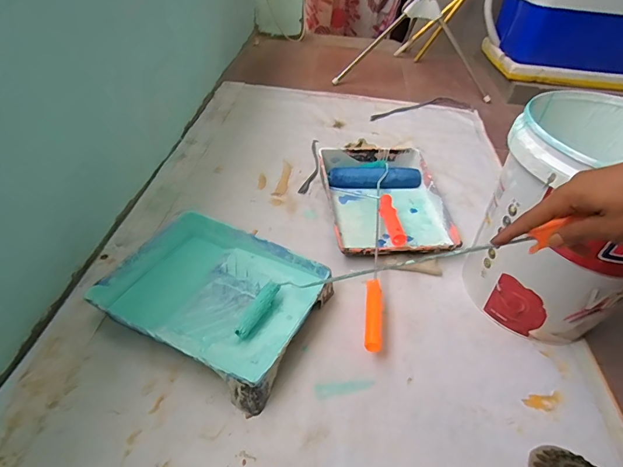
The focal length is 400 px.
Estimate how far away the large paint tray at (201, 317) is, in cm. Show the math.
Edge pixels: (86, 292), (267, 401)
True size ≈ 38.6 cm
Apparent size = √((267 - 86)² + (401 - 292)²) = 211 px
Distance = focal length · true size / apparent size = 400 · 38.6 / 211 = 73.2 cm
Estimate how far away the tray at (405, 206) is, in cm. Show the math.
Edge pixels: (318, 150), (461, 244)
True size ≈ 42.1 cm
Apparent size = √((461 - 318)² + (244 - 150)²) = 171 px
Distance = focal length · true size / apparent size = 400 · 42.1 / 171 = 98.5 cm
